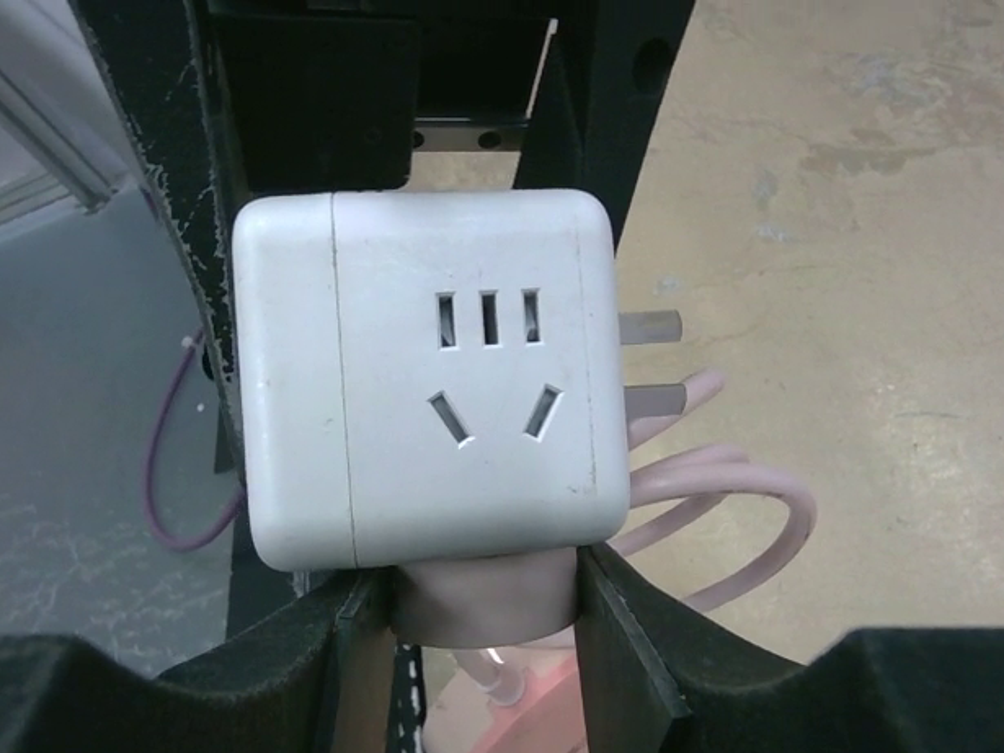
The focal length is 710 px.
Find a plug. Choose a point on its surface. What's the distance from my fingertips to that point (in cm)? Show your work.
Where the fingertips would meet: at (487, 527), depth: about 14.8 cm
Plug: at (433, 368), depth: about 10.3 cm
Ahead = object depth - fingertip depth = 10.3 - 14.8 = -4.5 cm
Right of the fingertips: about -0.7 cm
Down from the fingertips: about -3.1 cm
Total distance = sqrt(ahead^2 + right^2 + down^2) = sqrt((-4.5)^2 + (-0.7)^2 + (-3.1)^2) = 5.5 cm
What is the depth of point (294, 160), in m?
0.145
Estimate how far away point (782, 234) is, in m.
0.424
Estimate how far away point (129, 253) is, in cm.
63.6
